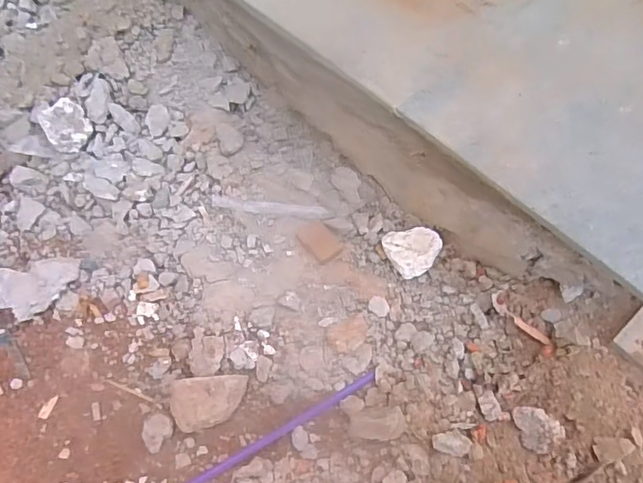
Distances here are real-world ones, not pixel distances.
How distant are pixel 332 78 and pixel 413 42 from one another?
0.099 m

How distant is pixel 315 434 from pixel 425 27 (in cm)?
46.9

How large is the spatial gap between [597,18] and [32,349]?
0.745 metres

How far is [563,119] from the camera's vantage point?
0.532m

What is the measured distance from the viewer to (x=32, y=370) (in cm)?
59.8

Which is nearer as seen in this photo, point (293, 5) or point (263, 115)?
point (293, 5)

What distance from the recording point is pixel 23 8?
809mm

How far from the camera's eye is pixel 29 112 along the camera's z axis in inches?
29.07

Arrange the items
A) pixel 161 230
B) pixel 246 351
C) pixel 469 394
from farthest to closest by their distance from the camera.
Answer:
pixel 161 230
pixel 246 351
pixel 469 394

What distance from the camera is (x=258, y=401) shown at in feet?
1.930

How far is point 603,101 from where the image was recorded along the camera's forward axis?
0.541 m

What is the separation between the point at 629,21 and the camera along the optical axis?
58.7 centimetres

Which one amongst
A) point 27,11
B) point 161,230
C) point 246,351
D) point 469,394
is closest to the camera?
point 469,394

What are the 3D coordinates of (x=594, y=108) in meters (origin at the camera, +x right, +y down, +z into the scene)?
(0.280, -0.136, 0.539)

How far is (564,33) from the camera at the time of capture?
0.577 metres

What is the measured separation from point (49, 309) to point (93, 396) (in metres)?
0.123

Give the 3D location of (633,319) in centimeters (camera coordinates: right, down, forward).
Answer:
(31.2, 7.8, 52.6)

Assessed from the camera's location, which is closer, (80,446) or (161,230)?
(80,446)

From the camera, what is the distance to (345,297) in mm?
622

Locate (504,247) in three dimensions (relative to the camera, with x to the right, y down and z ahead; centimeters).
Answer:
(19.4, 0.6, 55.6)

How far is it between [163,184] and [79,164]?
12.9 cm

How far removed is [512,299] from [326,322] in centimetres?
20.6

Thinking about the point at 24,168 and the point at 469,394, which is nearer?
the point at 469,394
